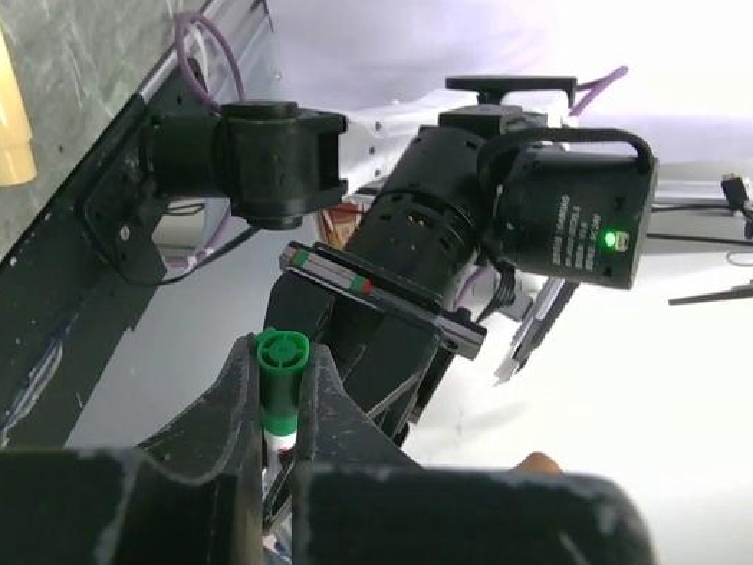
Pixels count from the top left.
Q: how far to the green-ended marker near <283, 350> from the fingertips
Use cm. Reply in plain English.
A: Distance is 1.9 cm.
